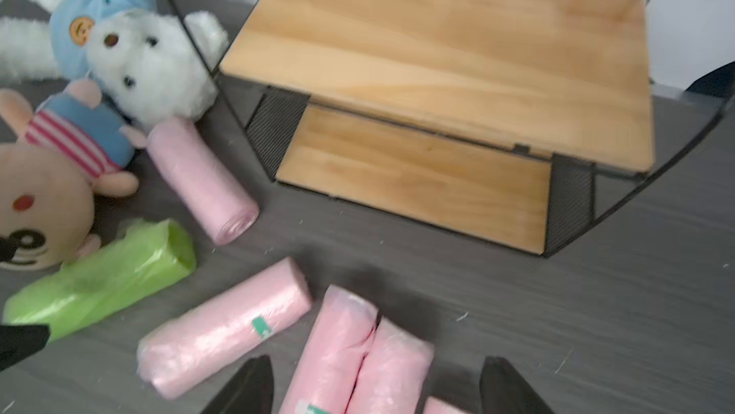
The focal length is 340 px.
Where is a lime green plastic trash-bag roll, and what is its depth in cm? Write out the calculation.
Location: (146, 261)
Edges: (85, 257), (113, 312)
Size in pixels = sqrt((113 - 85)**2 + (312 - 257)**2) = 62 px
True size ~ 5.3 cm
Depth = focal length * true size / size in pixels = 340 * 5.3 / 62 = 29.1 cm
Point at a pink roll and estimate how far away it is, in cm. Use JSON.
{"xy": [218, 332], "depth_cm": 28.3}
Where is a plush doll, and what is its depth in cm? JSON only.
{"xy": [105, 39], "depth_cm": 33.7}
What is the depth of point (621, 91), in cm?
21.3
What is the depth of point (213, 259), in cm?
35.5
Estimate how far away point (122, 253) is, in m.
0.31
